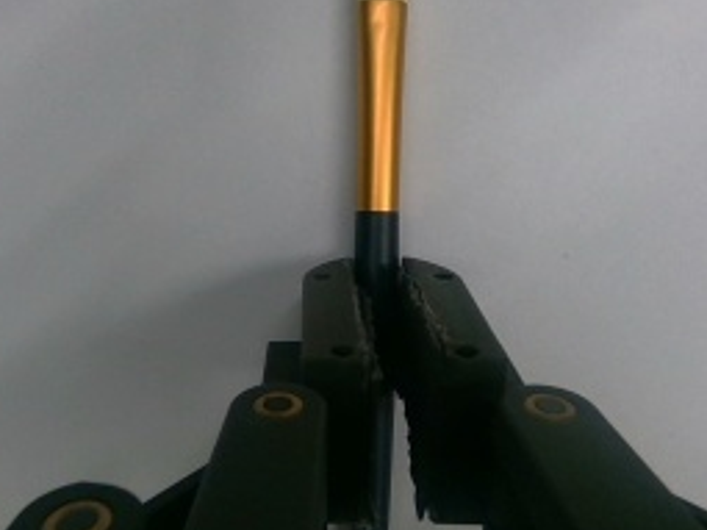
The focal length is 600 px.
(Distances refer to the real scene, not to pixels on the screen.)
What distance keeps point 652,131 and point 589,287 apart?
3.2 cm

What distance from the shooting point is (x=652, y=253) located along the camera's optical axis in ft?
0.394

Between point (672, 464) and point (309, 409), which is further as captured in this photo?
point (672, 464)

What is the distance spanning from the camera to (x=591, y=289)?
4.69 inches

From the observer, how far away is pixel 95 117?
0.346ft

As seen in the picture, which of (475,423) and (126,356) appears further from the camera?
(126,356)

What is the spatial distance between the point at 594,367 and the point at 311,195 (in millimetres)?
65

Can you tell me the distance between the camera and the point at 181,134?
0.353 feet

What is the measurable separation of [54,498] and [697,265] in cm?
11.8

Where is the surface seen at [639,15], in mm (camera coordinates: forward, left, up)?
(116, -54, 47)

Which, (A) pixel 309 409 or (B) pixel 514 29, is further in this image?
(B) pixel 514 29

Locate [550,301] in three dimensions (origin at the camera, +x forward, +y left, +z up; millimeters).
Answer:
(118, -38, -7)

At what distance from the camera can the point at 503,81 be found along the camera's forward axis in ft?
0.373

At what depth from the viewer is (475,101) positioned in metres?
0.113

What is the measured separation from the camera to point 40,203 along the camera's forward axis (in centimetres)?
10.6

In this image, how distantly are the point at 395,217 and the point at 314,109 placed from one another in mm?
25

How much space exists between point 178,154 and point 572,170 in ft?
0.242

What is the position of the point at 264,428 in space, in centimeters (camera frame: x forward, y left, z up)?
(6.6, 1.0, -1.8)

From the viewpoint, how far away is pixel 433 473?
7.7 cm

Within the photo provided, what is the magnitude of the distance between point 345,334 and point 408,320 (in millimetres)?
14

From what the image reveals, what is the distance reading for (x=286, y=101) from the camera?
109 millimetres
